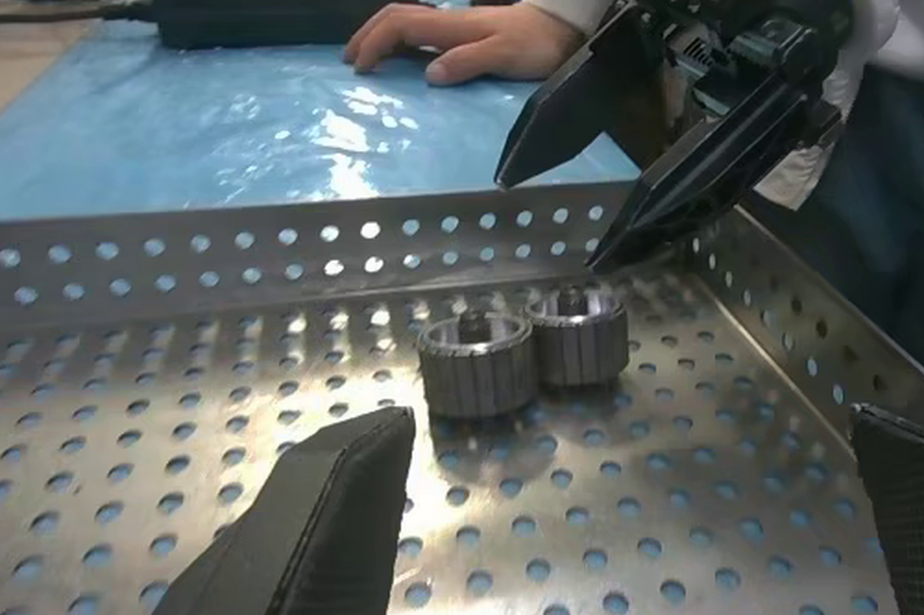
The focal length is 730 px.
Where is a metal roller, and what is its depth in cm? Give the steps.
Position in the image: (475, 355)
Edges: (421, 371), (535, 358)
Span in pixels = sqrt((535 - 421)^2 + (371 - 358)^2) = 115 px
Physical span: about 3.5 cm
Depth = focal length * physical span / span in pixels = 730 * 3.5 / 115 = 22.2 cm
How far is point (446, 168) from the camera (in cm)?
39.0
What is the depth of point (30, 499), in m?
0.19
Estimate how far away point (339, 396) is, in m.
0.23
